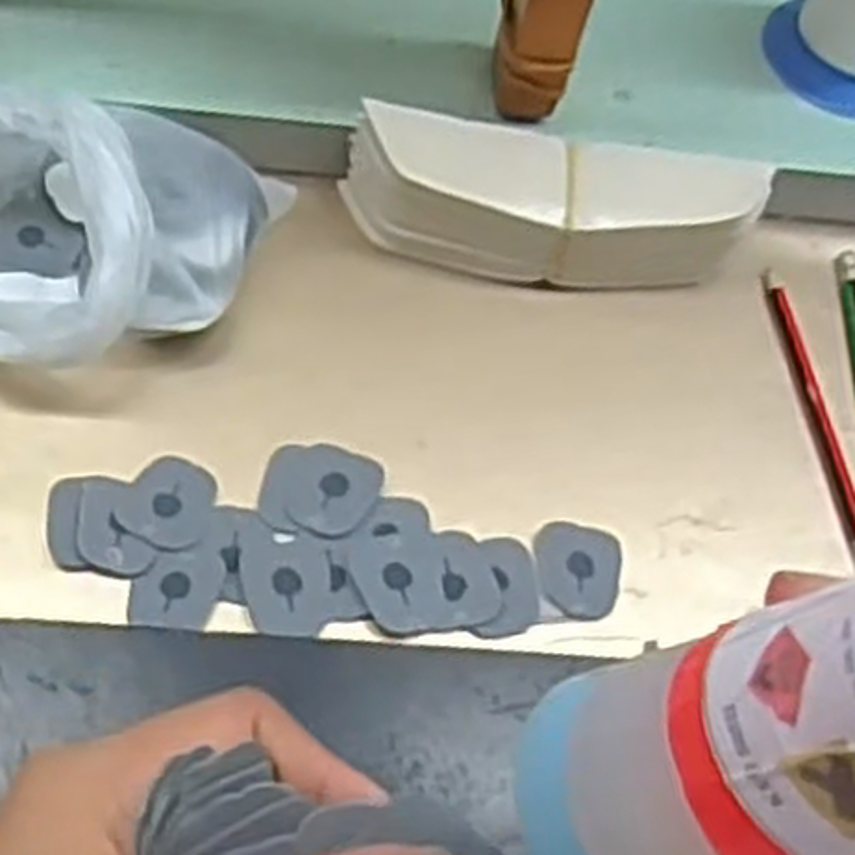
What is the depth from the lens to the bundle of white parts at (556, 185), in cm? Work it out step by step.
Opposite edges: (344, 174), (743, 237)
Physical size across the view ≈ 17.4 cm
Apparent size = sqrt((743 - 344)^2 + (237 - 174)^2) = 404 px
Focal length ≈ 1360 px
Distance = focal length * physical size / apparent size = 1360 * 17.4 / 404 = 58.6 cm
